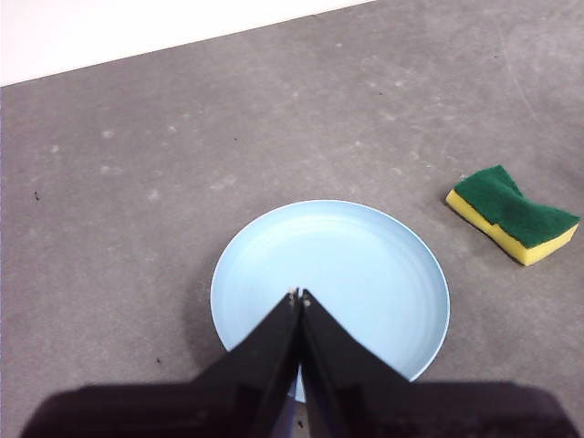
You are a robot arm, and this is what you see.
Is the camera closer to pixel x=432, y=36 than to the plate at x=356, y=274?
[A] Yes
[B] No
[B] No
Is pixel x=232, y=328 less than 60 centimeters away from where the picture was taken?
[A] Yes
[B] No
[A] Yes
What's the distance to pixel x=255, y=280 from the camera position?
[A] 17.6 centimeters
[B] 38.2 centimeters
[B] 38.2 centimeters
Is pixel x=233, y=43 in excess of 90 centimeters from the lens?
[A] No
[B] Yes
[A] No
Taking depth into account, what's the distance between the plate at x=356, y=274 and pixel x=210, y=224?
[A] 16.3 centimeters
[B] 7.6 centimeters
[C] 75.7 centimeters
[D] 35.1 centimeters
[A] 16.3 centimeters
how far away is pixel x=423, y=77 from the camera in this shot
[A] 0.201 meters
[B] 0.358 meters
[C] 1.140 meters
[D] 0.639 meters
[D] 0.639 meters
